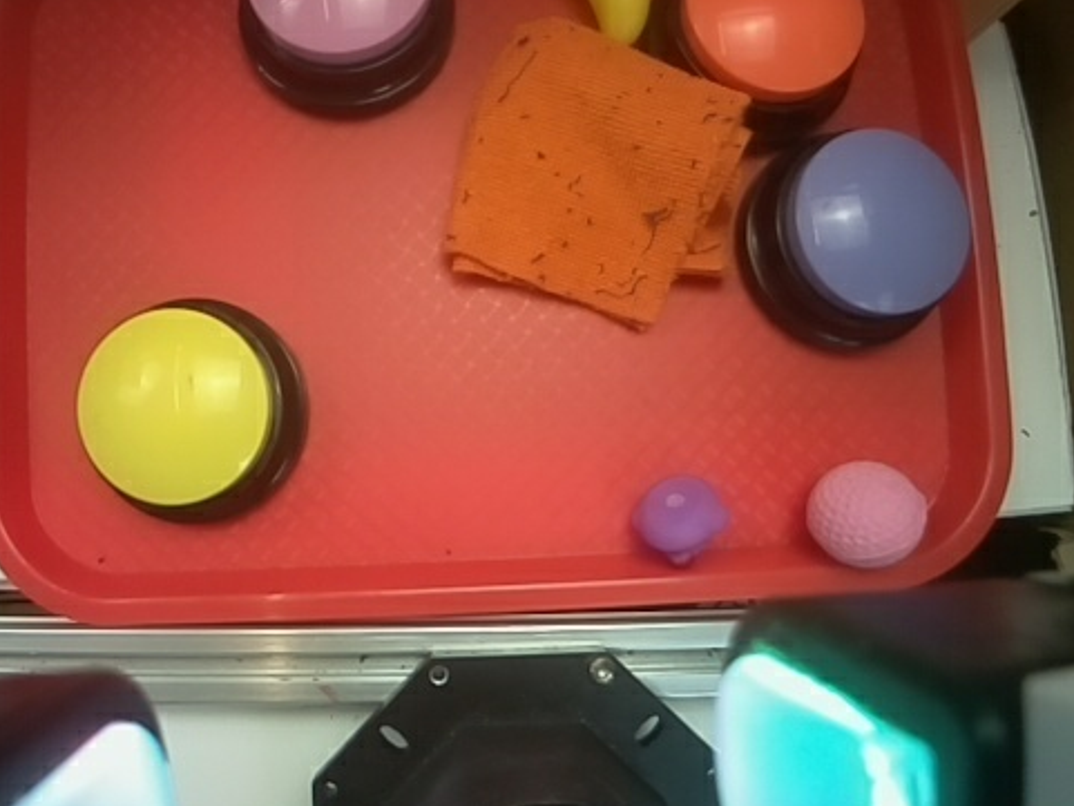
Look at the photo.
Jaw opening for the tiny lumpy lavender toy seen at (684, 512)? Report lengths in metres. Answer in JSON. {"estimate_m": 0.032}
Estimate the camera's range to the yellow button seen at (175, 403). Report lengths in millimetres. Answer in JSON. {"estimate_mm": 258}
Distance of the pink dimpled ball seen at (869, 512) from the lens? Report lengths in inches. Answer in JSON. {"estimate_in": 10.2}
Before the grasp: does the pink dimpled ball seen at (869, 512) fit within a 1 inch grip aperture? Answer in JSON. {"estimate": false}
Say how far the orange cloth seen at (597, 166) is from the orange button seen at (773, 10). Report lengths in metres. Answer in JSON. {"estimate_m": 0.091}
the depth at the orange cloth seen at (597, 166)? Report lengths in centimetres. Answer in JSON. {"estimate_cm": 27.3}
